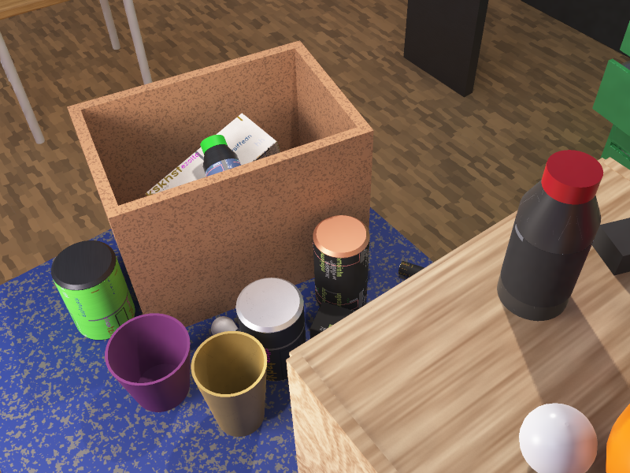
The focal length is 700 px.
Prompt: At what distance from the camera does the can located at (x=93, y=288) appear? Use cm. Round it. Leave out the unit.
Response: 79

Prompt: Quick one: depth of the bottle located at (x=551, y=237)? Use cm. Round it. Leave out the unit.
Response: 39

Prompt: camera to the cup located at (x=231, y=374) distance pls
Use cm. Round it. Leave out the unit.
Response: 78

Prompt: What's the z-distance of point (x=77, y=17) from the camera? Use cm. Round it. Leave out the unit.
Response: 271

